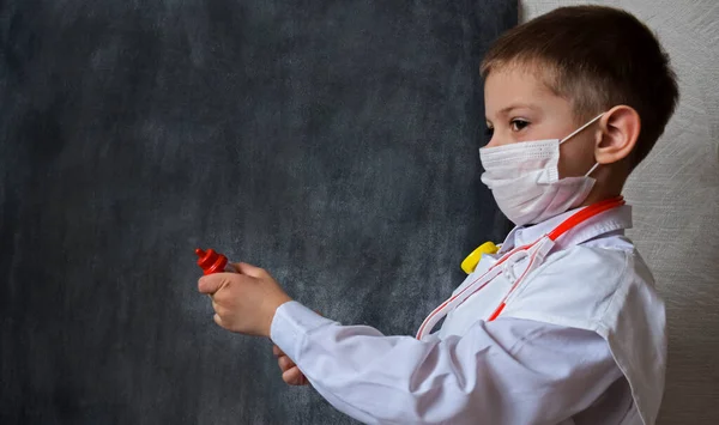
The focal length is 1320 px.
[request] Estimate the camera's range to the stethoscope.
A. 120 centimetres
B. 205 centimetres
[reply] A
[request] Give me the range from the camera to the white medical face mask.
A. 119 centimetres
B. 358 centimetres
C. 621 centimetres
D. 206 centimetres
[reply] A
